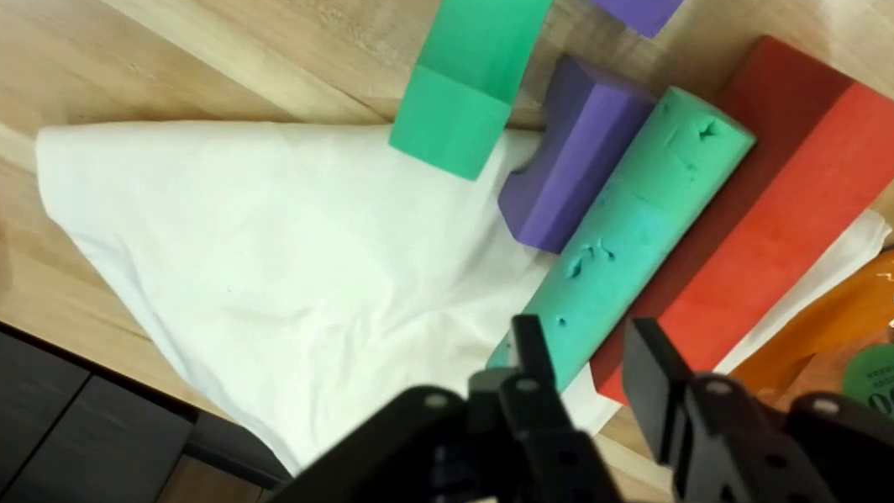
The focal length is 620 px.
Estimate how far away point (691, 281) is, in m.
0.233
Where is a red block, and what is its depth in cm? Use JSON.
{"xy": [839, 137], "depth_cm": 20.1}
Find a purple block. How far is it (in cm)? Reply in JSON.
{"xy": [596, 108], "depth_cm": 24.1}
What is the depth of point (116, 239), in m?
0.326
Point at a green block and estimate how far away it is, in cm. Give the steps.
Location: (462, 88)
Edges: (421, 50), (518, 86)
Span in the image = sqrt((518 - 421)^2 + (86 - 50)^2) = 103 px
Real span: about 3.6 cm
Distance = focal length * real span / span in the image = 620 * 3.6 / 103 = 21.7 cm
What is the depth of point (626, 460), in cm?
48.1
